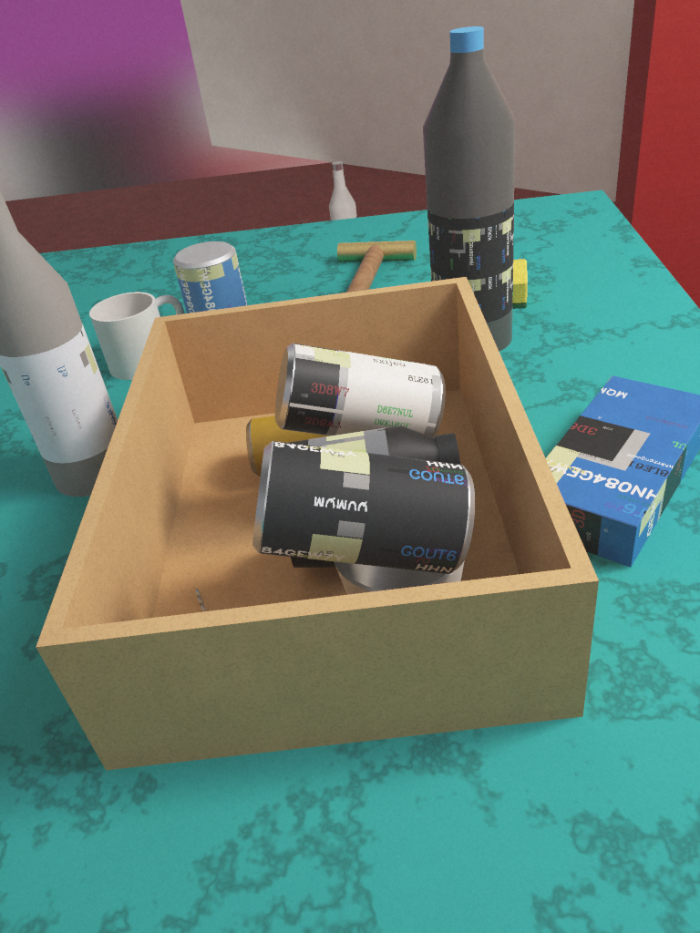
The mug at (128, 331): more than 1100mm from the lens or not? Answer yes or no. no
Estimate how far from the lens the box at (625, 463) is. Tell me briefly. Its depth is about 587mm.
Next, the distance between the can at (355, 393) and the surface at (576, 497). Tell me briefly. That's roughly 183mm.
I want to know how far the can at (355, 393) is from the camera. Tell me briefly. I'd say 551mm.
Depth ordering question: the surface at (132, 632) in front of the surface at (616, 462) relative to the camera? Answer yes or no. yes
